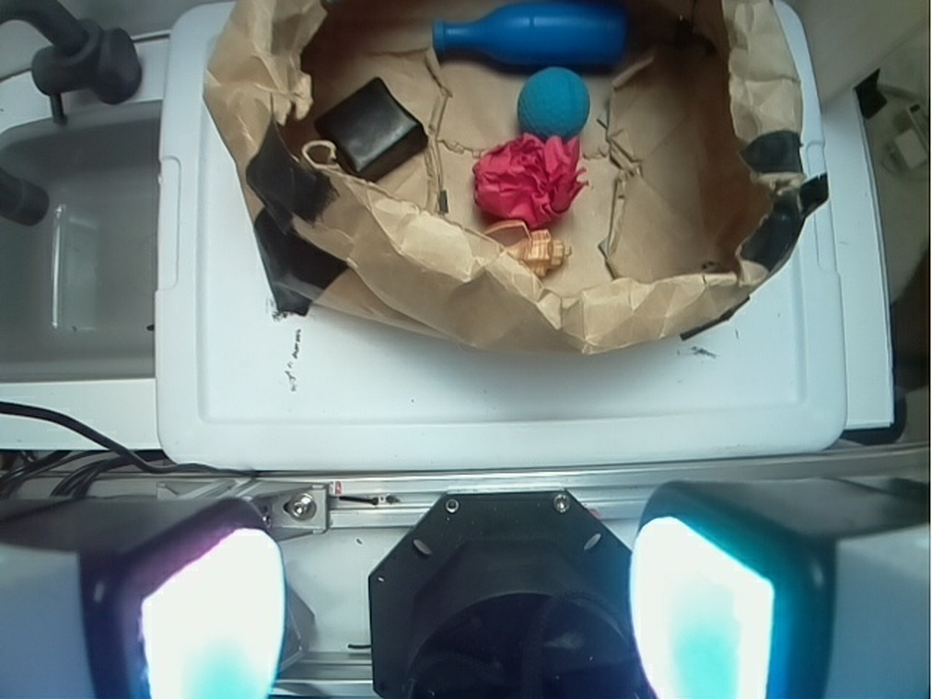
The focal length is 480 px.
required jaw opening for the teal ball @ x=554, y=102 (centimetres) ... 3.8
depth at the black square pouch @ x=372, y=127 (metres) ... 0.261
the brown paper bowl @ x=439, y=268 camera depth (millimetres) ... 182
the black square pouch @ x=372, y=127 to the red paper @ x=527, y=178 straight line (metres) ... 0.090
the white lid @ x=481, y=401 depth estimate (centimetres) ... 27.5
